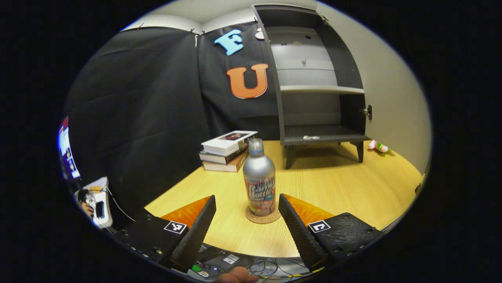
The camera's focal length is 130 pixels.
estimated width of the silver bottle @ x=259, y=181: 5.8 centimeters
deeper of the dark cabinet @ x=317, y=78 and the round coaster @ x=264, y=219: the dark cabinet
straight-line distance the silver bottle @ x=259, y=181 to the dark cabinet @ x=317, y=78: 67.4 centimeters
